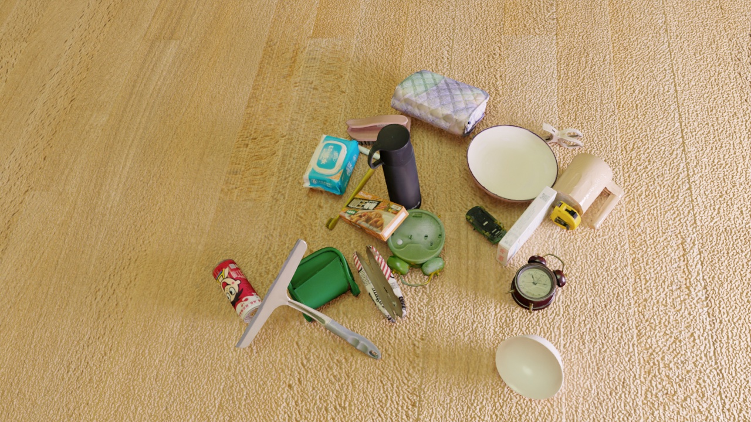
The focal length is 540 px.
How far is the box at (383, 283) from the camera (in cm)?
105.0
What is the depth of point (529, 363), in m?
0.903
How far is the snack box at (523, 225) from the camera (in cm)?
104.8
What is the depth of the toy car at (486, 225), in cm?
108.8
